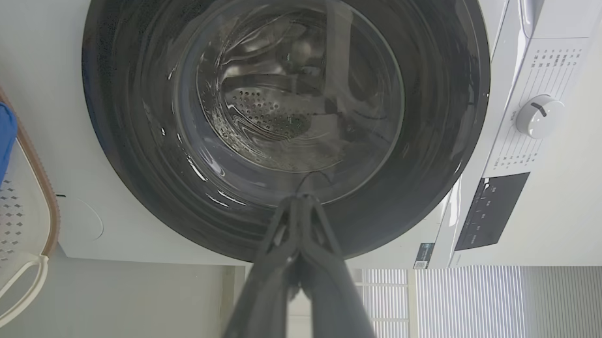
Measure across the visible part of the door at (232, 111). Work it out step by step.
Physical size ≈ 49.0 cm
Edges: (89, 111), (486, 111)
Apparent size = 486 - 89 = 397 px
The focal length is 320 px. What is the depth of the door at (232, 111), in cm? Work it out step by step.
Depth = focal length * physical size / apparent size = 320 * 49.0 / 397 = 39.5 cm
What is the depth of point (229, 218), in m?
0.503
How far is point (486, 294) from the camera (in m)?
1.805
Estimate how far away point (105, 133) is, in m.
0.415
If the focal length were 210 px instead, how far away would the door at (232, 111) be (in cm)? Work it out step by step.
Depth = focal length * physical size / apparent size = 210 * 49.0 / 397 = 25.9 cm
